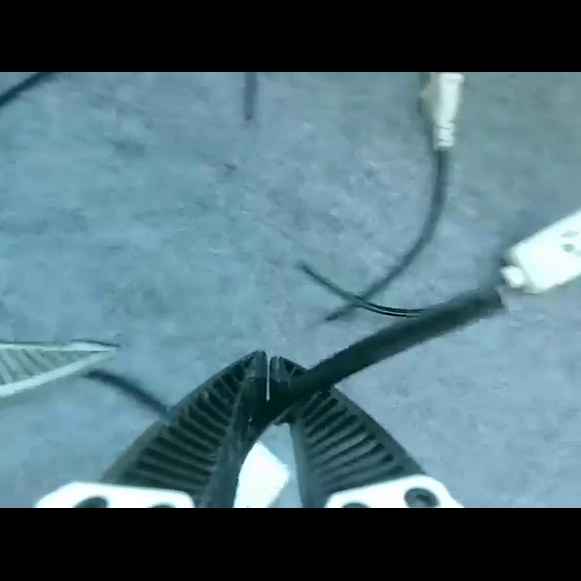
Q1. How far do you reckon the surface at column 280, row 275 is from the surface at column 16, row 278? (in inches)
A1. 5.8

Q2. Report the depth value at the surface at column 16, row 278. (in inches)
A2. 9.1

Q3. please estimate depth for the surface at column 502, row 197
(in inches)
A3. 9.4

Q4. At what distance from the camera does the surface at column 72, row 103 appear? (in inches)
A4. 9.6

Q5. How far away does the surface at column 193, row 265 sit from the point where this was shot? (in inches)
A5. 9.1

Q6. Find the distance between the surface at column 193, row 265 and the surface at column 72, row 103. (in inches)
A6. 4.9

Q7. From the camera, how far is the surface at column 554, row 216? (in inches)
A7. 9.3

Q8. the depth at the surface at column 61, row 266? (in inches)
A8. 9.1

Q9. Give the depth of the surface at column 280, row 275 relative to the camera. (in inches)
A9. 9.1

